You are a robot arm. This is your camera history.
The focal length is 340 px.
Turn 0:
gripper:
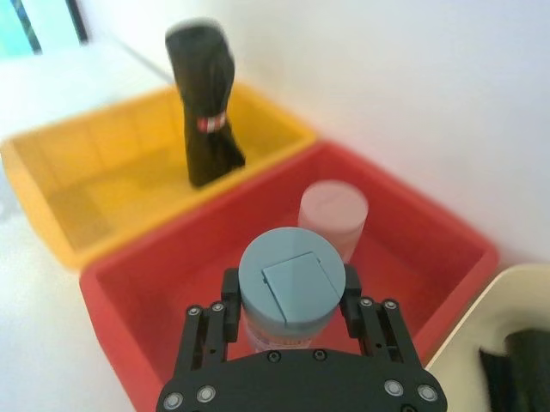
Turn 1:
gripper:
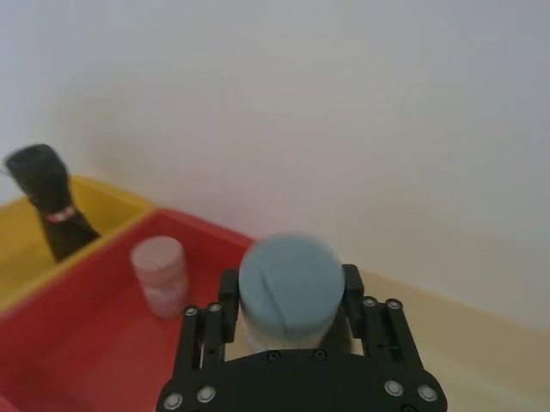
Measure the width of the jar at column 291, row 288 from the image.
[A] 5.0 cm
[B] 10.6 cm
[A] 5.0 cm
